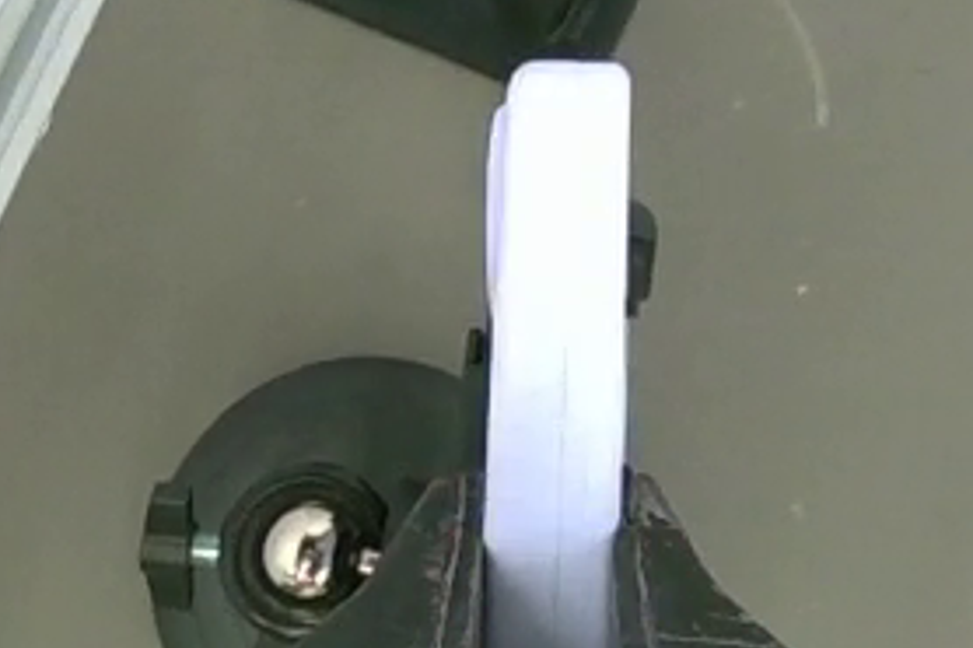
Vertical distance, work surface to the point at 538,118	28.5 cm.
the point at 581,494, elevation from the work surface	28.6 cm.
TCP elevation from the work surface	25.6 cm.
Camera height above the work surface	40.4 cm.
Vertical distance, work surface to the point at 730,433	0.0 cm.
